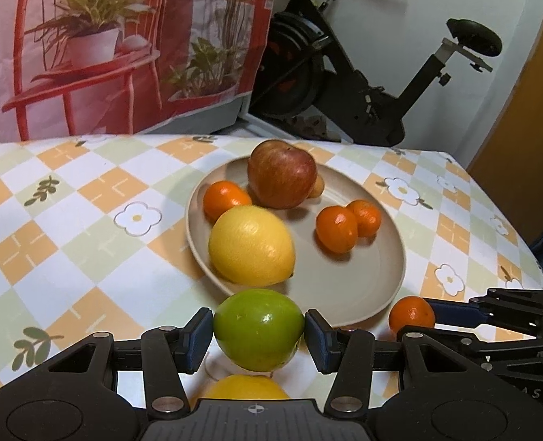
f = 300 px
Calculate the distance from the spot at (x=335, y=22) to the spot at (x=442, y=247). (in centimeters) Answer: 131.7
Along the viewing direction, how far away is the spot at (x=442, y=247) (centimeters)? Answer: 31.8
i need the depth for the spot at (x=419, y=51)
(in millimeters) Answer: 1058
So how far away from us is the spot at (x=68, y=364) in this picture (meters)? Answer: 0.068
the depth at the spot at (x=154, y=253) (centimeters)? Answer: 23.1
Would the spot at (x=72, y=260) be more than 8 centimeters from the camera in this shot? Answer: Yes.
